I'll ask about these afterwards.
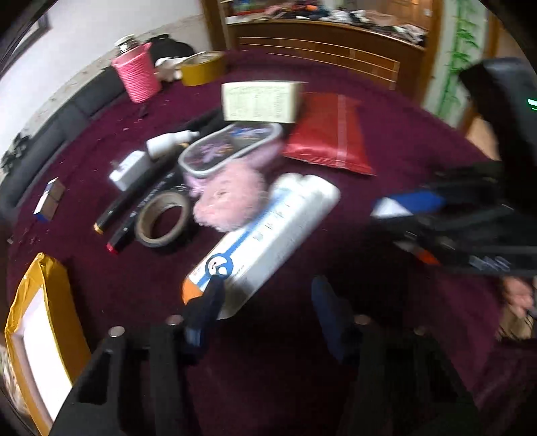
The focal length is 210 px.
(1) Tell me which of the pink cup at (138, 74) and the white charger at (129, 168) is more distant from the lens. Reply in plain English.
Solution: Farther: the pink cup
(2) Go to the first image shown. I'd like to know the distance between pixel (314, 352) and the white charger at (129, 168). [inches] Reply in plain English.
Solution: Estimated: 11.4 inches.
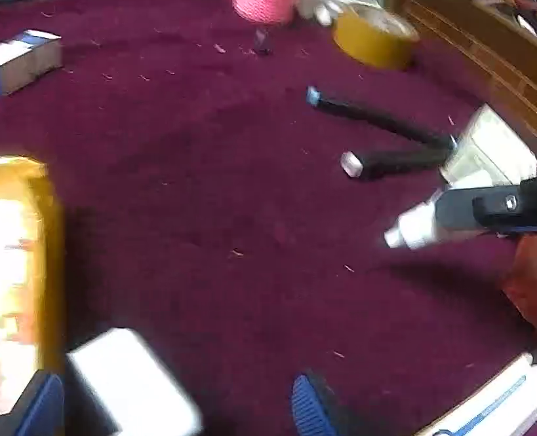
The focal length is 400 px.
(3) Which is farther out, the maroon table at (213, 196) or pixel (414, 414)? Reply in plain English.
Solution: Farther: the maroon table at (213, 196)
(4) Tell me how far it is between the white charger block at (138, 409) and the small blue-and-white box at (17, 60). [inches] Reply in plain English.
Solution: Around 12.6 inches, point to point.
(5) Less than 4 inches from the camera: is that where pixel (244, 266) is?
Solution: no
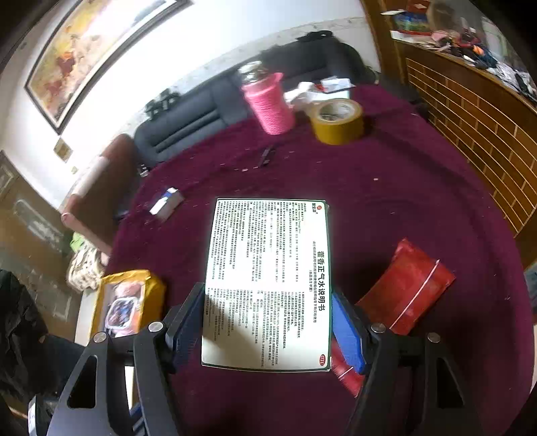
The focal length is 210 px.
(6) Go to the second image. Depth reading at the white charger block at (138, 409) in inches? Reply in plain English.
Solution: Roughly 4.5 inches from the viewpoint.
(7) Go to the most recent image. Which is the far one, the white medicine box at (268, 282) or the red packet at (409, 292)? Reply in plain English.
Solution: It's the red packet.
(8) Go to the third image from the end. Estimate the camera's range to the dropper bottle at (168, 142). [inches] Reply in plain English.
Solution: Roughly 9.5 inches from the viewpoint.
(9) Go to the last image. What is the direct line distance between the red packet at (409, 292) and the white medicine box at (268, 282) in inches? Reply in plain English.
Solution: The distance is about 6.3 inches.
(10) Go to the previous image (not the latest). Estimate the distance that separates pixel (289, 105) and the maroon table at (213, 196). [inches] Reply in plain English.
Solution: I get 5.7 inches.
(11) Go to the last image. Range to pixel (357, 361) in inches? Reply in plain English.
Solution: Roughly 2.6 inches from the viewpoint.
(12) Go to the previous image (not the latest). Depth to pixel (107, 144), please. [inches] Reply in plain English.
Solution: Looks like 10.4 inches.
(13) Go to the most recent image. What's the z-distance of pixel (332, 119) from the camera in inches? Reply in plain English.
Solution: Roughly 13.8 inches.
